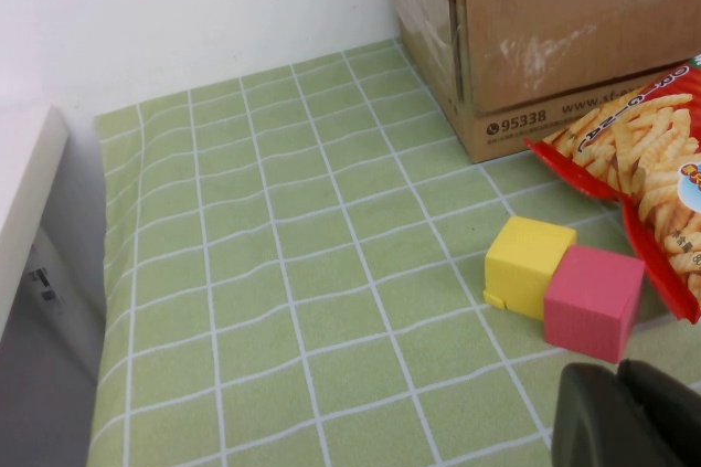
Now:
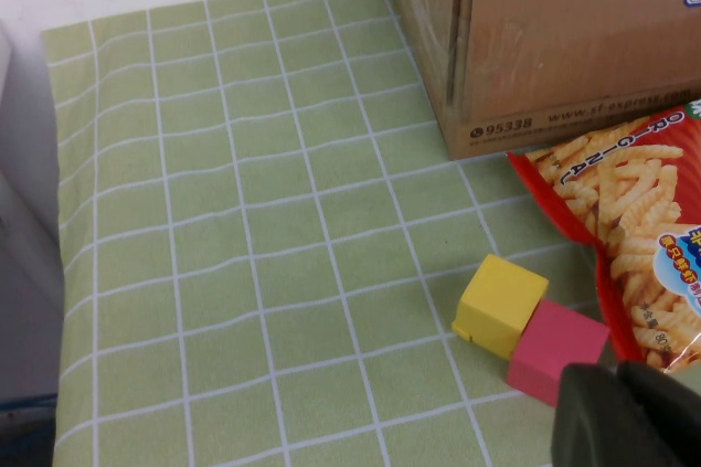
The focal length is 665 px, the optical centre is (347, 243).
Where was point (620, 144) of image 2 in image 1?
[631, 103]
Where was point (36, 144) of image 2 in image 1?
[91, 228]
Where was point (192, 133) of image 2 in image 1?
[227, 172]
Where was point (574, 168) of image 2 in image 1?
[589, 134]
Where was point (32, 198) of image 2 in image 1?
[87, 285]
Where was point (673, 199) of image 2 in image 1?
[690, 135]
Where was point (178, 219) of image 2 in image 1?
[212, 239]
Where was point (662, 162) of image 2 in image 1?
[674, 108]
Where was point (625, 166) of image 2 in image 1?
[637, 119]
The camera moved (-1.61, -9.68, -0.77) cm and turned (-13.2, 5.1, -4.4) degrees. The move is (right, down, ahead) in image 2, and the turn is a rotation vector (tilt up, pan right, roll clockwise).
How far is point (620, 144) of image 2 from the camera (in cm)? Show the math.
In image 1: (631, 103)
Lens distortion: small
Corrected for the turn = (631, 103) rotated by (13.2, -5.1, 4.4) degrees = (597, -38)
Shift in y = -38 - 144 = -182 px
Pixels from centre = -38 - 243 = -281 px
Depth = (focal length * move down - pixels from centre * move ahead) / shift = (665 * (-9.68) - (-281) * (-0.77)) / (-182) = (-6437.2 - 216.37) / (-182) = -6653.57 / (-182) = 36.6 cm
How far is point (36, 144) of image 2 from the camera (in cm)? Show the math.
In image 1: (91, 228)
Lens distortion: small
Corrected for the turn = (91, 228) rotated by (13.2, -5.1, 4.4) degrees = (17, 43)
Shift in y = 43 - 144 = -101 px
Pixels from centre = 43 - 243 = -200 px
Depth = (focal length * move down - pixels from centre * move ahead) / shift = (665 * (-9.68) - (-200) * (-0.77)) / (-101) = (-6437.2 - 154) / (-101) = -6591.2 / (-101) = 65.3 cm
